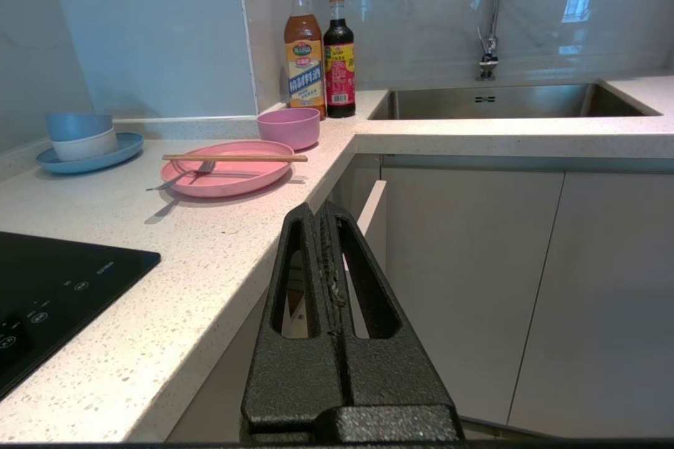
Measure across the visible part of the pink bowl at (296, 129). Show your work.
Physical size ~ 10.8 cm
Edges: (258, 129), (319, 129)
Size in the image = 319 - 258 = 61 px
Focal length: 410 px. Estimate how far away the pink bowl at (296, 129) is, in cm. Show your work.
Distance = focal length * physical size / size in the image = 410 * 10.8 / 61 = 72.6 cm
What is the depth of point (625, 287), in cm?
76.6
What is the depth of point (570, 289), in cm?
80.6
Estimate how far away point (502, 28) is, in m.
1.108
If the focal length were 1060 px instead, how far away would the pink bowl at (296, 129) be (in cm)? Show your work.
Distance = focal length * physical size / size in the image = 1060 * 10.8 / 61 = 187.7 cm
